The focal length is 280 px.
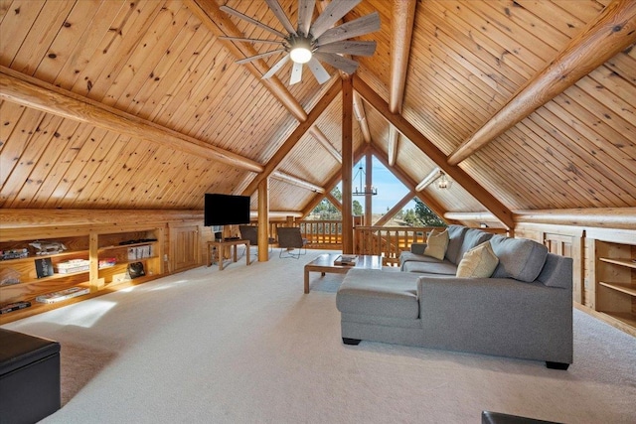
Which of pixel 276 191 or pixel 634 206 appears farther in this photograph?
pixel 276 191

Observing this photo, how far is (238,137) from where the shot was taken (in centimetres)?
505

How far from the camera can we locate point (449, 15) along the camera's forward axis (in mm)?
2516

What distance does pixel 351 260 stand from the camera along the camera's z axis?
4.23m

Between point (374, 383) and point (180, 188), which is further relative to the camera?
point (180, 188)

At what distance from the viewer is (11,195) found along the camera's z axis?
2.90 metres

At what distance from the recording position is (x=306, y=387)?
1791mm

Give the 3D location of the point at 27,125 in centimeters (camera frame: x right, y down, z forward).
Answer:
(-254, -75, 249)

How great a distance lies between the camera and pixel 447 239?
4.14m

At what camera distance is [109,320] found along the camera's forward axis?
2922 mm

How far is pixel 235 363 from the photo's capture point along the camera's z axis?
207 centimetres

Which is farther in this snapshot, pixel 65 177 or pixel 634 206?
pixel 65 177

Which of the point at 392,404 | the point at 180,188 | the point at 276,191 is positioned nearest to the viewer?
the point at 392,404

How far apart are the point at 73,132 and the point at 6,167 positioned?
62 cm

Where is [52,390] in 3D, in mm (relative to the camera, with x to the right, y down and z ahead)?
(-1471, 990, 1576)

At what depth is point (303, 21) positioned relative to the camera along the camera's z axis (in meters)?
2.24

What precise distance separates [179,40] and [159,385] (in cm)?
314

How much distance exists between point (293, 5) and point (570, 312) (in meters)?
4.48

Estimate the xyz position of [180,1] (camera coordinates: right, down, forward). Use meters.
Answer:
(-1.29, -1.97, 2.66)

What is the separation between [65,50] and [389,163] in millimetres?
8619

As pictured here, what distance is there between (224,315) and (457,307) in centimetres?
227

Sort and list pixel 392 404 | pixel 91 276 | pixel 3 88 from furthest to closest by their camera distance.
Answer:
pixel 91 276, pixel 3 88, pixel 392 404

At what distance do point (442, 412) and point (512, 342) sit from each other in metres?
0.88
